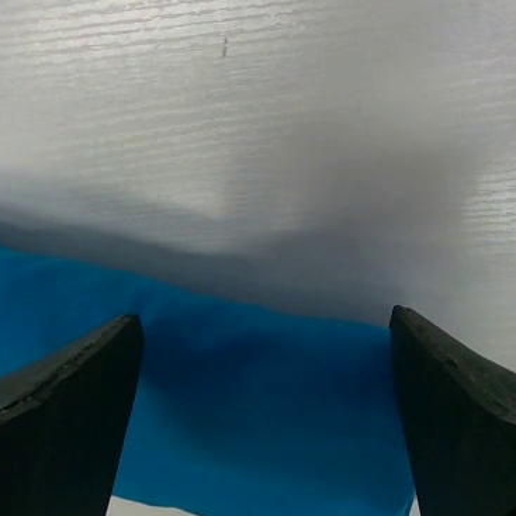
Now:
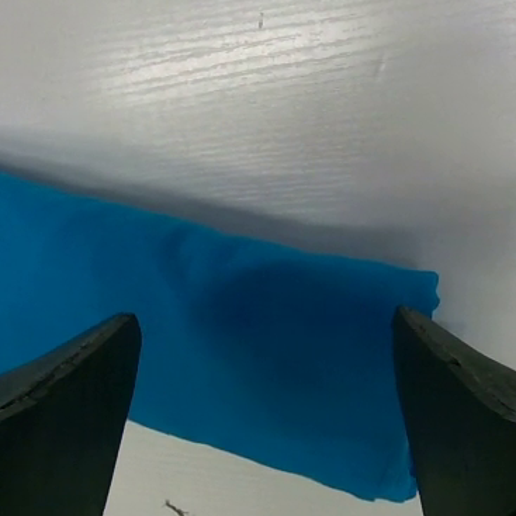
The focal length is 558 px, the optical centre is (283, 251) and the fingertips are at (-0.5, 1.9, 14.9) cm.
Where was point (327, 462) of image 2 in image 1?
out of view
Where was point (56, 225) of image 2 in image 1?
out of view
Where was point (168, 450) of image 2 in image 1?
[133, 508]
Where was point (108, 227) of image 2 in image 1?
[55, 289]
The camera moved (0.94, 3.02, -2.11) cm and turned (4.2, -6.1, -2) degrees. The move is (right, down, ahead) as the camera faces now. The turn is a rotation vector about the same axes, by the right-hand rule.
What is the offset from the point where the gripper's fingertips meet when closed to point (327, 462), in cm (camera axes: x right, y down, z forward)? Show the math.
In image 1: out of view, so can't triangulate
Depth by eye ≈ 18.7 cm
Right of the camera = (x − centre x) × depth / focal length = (327 − 283) × 18.7 / 558 = 1.5 cm
Down from the camera = (y − centre y) × depth / focal length = (462 − 251) × 18.7 / 558 = 7.1 cm
From the fingertips = (right, down, depth) − fingertips = (1.5, 7.1, 18.7) − (-0.5, 1.9, 14.9) = (2.0, 5.2, 3.8) cm
Is that point where the fingertips would close? no
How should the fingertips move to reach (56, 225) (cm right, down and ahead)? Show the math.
In image 1: out of view, so can't triangulate
Depth by eye ≈ 19.7 cm
Right of the camera = (x − centre x) × depth / focal length = (56 − 283) × 19.7 / 558 = -8.0 cm
Down from the camera = (y − centre y) × depth / focal length = (225 − 251) × 19.7 / 558 = -0.9 cm
From the fingertips = (right, down, depth) − fingertips = (-8.0, -0.9, 19.7) − (-0.5, 1.9, 14.9) = (-7.5, -2.8, 4.8) cm
Is that point where the fingertips would close? no
